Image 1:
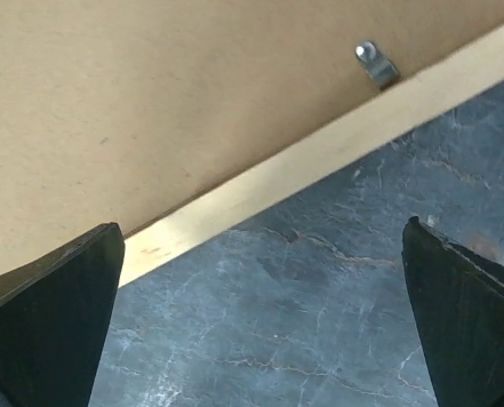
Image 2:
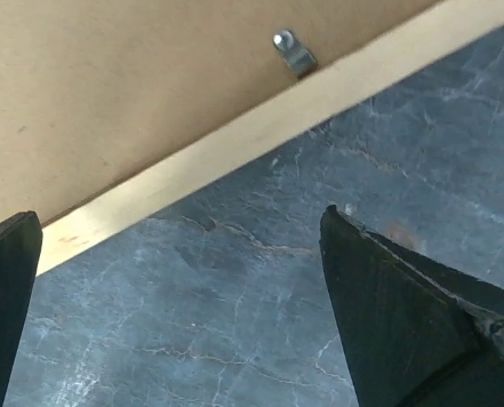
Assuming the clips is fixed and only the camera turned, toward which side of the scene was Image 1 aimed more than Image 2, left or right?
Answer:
left
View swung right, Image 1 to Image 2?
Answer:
yes
